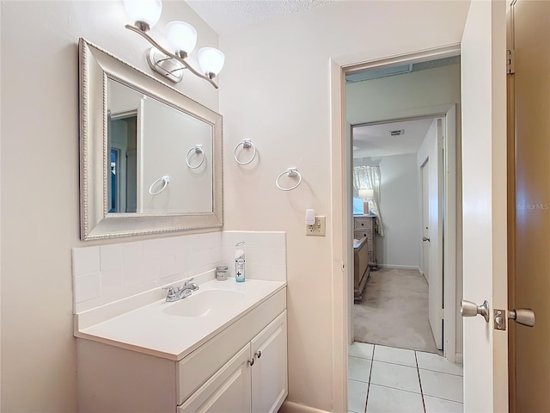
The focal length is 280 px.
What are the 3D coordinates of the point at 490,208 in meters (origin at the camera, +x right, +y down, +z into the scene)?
(0.63, 0.01, 0.81)

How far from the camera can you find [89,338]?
98 centimetres

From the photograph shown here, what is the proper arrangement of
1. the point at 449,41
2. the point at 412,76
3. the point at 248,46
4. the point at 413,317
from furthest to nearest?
the point at 413,317
the point at 412,76
the point at 248,46
the point at 449,41

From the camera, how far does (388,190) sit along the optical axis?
19.0 feet

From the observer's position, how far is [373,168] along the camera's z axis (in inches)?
231

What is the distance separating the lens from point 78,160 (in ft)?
3.35

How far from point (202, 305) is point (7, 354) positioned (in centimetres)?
76

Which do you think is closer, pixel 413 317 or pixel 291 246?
pixel 291 246

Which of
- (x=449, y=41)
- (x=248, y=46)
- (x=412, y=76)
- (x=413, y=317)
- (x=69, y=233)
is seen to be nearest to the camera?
(x=69, y=233)

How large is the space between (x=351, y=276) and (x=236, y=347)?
150cm

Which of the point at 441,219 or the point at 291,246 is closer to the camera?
the point at 291,246

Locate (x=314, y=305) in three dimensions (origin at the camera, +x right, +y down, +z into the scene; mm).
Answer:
(234, 576, 1613)

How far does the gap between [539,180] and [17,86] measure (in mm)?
1729

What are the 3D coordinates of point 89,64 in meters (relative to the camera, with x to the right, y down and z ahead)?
(-0.70, -0.53, 1.04)

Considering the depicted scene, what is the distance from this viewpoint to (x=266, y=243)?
171 cm

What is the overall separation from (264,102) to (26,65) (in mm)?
1133

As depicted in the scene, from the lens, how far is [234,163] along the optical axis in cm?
180

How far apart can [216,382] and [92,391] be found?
436 mm

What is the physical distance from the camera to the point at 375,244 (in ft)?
19.0

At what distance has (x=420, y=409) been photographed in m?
1.71

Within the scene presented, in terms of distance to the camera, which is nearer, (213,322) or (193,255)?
(213,322)

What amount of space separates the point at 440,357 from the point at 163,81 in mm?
2846

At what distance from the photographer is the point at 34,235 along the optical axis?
894mm
